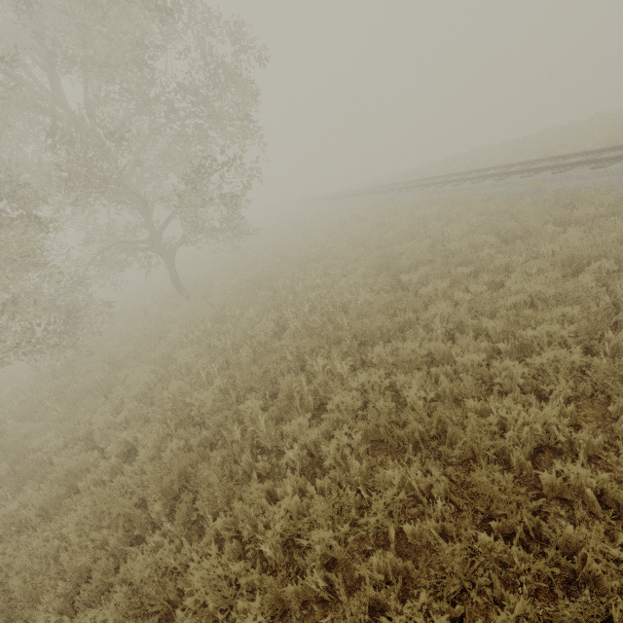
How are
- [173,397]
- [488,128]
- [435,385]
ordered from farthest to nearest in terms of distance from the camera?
[488,128] > [173,397] > [435,385]

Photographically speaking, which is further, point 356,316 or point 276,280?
point 276,280

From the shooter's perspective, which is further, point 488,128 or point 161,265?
point 488,128

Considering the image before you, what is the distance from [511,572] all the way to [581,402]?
2445mm

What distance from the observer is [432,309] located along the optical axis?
20.7 ft

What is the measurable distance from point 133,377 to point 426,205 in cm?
1427

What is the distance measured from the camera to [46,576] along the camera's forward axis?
400 centimetres

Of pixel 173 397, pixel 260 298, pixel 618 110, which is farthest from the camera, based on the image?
pixel 618 110

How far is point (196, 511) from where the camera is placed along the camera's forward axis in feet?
15.4

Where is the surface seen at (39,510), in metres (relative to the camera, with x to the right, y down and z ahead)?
(-4.62, 3.38, 5.29)

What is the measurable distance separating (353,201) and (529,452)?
76.1 feet

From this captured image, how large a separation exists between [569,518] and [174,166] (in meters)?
18.3

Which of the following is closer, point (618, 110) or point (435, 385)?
point (435, 385)

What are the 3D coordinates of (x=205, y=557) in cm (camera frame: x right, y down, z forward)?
(-128, 298, 377)

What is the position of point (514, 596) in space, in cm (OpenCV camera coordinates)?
(166, 233, 254)

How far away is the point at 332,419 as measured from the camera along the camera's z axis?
509cm

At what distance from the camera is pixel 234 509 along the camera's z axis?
4039mm

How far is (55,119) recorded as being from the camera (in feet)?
26.8

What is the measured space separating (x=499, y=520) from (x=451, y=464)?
767mm

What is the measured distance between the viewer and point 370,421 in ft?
14.2

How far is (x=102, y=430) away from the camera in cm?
704

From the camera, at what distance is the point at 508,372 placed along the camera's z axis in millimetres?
4551
